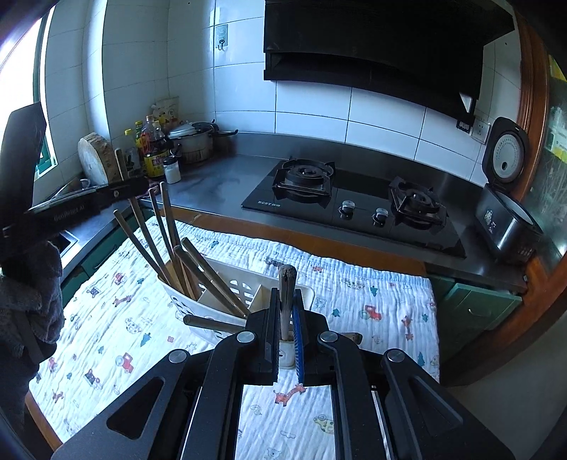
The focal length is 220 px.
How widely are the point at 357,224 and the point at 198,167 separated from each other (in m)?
0.737

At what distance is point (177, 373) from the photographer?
57mm

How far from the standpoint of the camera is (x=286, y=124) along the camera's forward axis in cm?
89.7

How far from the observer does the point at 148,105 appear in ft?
2.679

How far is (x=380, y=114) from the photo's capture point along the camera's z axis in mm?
737

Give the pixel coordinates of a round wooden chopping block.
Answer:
(96, 161)

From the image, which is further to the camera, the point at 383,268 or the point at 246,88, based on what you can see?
the point at 246,88

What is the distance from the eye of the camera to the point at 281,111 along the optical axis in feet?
2.845

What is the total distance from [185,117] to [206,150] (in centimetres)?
33.1

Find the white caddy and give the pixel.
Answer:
[207,298]

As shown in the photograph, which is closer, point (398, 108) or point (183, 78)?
point (398, 108)

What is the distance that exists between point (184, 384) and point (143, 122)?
3.771 feet

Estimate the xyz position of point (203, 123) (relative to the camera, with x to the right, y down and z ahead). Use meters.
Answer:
(-0.357, -0.530, 0.833)

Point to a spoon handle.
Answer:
[286, 298]

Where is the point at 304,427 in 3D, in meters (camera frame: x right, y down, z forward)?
(0.030, 0.259, 0.218)

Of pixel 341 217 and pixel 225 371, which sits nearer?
pixel 225 371

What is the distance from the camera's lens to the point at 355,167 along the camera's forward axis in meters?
0.900

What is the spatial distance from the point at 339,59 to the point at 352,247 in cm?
72.6

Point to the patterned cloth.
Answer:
(354, 300)

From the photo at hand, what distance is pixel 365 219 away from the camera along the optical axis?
0.637m

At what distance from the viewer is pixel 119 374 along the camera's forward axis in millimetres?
241
